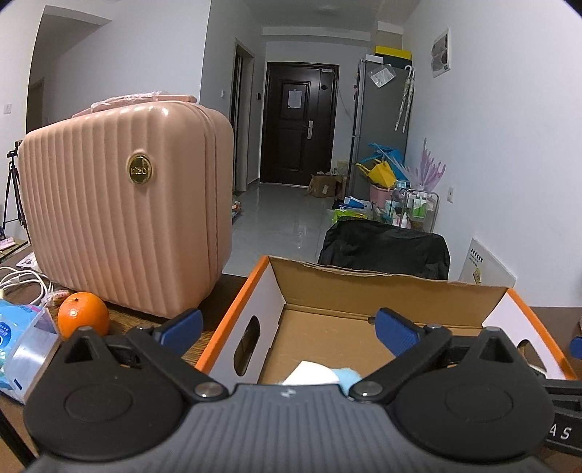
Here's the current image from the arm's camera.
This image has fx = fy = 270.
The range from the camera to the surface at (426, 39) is 1.7 metres.
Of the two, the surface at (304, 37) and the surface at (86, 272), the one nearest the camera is the surface at (86, 272).
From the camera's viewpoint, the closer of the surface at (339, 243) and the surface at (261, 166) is the surface at (339, 243).
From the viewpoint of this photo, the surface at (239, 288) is 0.4 metres away.
